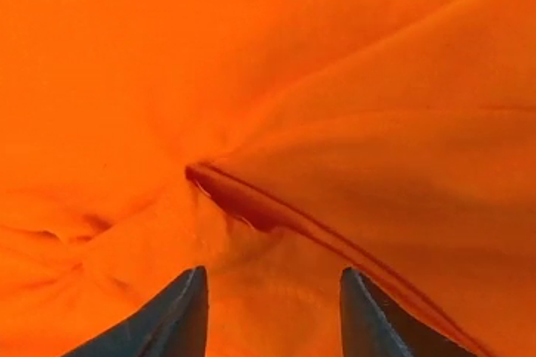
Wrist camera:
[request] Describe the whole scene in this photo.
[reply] A bright orange fabric fills the view, with soft wrinkles and a folded seam that opens into a small gap near the middle. Two dark gripper fingers reach in from the bottom edge.
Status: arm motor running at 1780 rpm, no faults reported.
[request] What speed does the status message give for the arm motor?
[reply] 1780 rpm
[request] Should the hand be moved left or right to match up with the orange cloth at 87,58?
[reply] Confirmed: left.
[request] The orange cloth at 87,58: how far in front of the fingers, along the direction the hand points? (Unit: inches)
[reply] That'd be 3.3 inches.
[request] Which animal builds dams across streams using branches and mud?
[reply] The beaver
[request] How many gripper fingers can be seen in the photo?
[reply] Two gripper fingers can be seen.
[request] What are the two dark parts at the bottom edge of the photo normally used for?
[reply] They are gripper fingers, normally used for grasping and holding objects.
